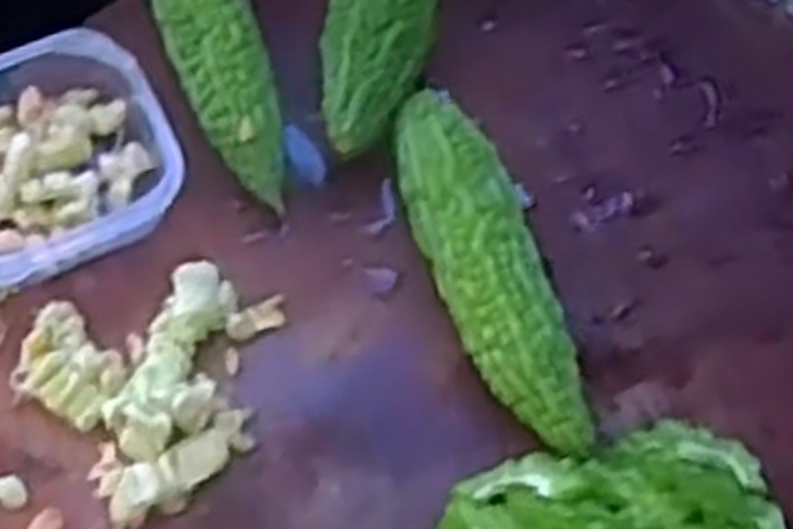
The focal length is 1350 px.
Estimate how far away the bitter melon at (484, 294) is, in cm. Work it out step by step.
Opposite edges: (412, 92), (572, 456)
Real span ≈ 14.6 cm
Apparent span = √((572 − 412)² + (456 − 92)²) = 398 px
Distance = focal length × real span ÷ apparent span = 1350 × 14.6 ÷ 398 = 49.5 cm
